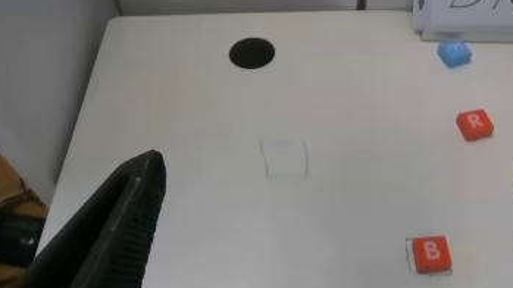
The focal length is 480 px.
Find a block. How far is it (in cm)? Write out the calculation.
Position in the image: (431, 247)
Edges: (429, 236), (434, 273)
Size in the image = √((434 − 429)² + (273 − 236)²) = 37 px
Physical size ≈ 3.4 cm
Distance = focal length × physical size / size in the image = 480 × 3.4 / 37 = 44.1 cm
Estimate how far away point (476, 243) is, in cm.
45.7
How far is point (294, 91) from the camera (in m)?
0.565
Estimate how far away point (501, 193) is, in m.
0.486
